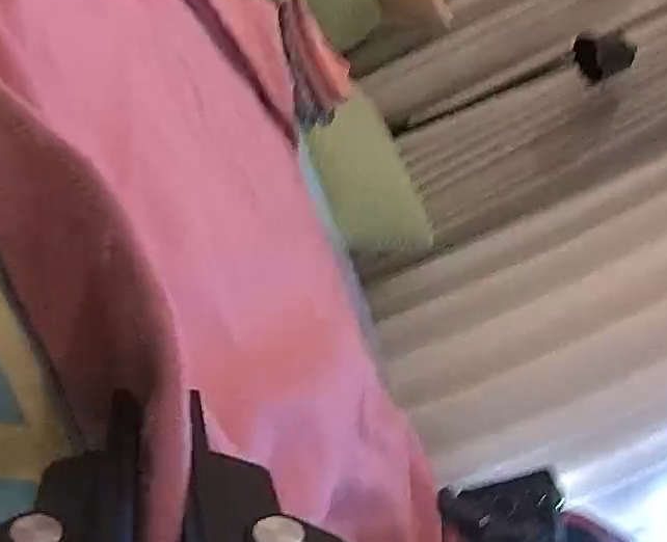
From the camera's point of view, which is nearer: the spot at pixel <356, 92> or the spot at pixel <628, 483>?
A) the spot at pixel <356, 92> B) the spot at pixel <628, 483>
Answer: B) the spot at pixel <628, 483>
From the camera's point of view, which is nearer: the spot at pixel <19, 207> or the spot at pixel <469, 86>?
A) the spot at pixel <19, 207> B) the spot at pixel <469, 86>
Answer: A) the spot at pixel <19, 207>
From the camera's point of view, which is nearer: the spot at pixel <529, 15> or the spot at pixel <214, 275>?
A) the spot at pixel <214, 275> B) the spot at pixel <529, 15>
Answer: A) the spot at pixel <214, 275>
